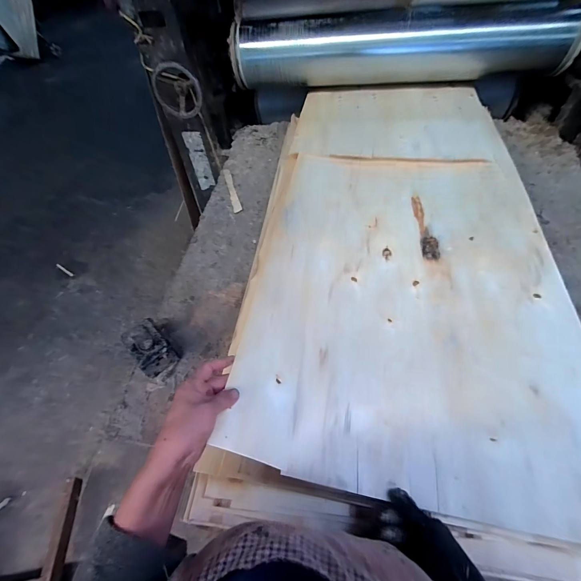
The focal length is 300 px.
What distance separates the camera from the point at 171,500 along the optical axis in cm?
31.9

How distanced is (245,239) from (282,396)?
525 mm

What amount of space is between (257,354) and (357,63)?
1121mm

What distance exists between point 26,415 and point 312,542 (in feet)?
5.82

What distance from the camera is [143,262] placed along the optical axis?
1.84 meters

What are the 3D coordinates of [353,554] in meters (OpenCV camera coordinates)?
(0.061, 0.252, 0.283)

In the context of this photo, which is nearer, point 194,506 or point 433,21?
point 194,506

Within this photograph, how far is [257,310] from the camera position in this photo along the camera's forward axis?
0.51 meters

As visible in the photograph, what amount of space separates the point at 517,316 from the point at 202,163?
1.17 metres

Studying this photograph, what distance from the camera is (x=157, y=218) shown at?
2.17 m

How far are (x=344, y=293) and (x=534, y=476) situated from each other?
1.355 feet

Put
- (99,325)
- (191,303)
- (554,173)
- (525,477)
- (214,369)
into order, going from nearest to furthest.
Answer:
(214,369) → (525,477) → (191,303) → (554,173) → (99,325)

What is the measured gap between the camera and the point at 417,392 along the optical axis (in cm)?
52.3

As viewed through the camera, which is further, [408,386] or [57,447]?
[57,447]

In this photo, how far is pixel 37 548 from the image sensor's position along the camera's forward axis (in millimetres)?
1092

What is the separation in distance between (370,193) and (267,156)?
441mm

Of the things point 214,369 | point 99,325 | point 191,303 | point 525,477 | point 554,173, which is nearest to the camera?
point 214,369

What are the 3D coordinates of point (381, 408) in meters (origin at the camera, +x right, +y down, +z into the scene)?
(0.155, 0.201, 0.503)

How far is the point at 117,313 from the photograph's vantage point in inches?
66.23

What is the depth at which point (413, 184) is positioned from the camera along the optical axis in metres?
0.84

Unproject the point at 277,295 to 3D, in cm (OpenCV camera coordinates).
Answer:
(-2.5, 0.9, 56.2)

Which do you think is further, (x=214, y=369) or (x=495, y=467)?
(x=495, y=467)

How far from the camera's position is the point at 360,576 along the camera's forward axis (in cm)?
25.7
